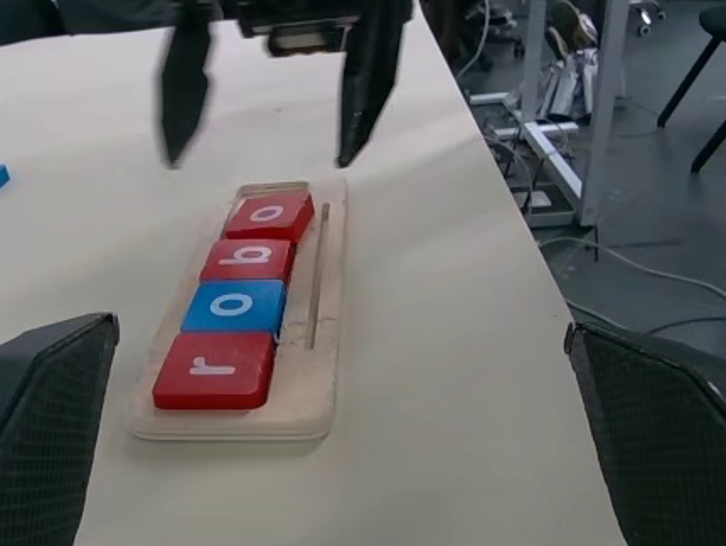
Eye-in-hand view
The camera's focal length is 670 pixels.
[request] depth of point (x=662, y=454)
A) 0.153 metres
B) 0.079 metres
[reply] B
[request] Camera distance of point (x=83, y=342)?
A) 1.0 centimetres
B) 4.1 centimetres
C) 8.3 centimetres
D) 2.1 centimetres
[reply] C
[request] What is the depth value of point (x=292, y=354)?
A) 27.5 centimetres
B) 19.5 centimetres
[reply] B
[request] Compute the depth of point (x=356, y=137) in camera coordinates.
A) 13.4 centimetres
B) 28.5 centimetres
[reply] B
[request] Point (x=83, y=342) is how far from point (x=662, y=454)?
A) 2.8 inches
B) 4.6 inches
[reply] A
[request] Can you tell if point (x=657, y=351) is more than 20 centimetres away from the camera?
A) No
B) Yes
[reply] A
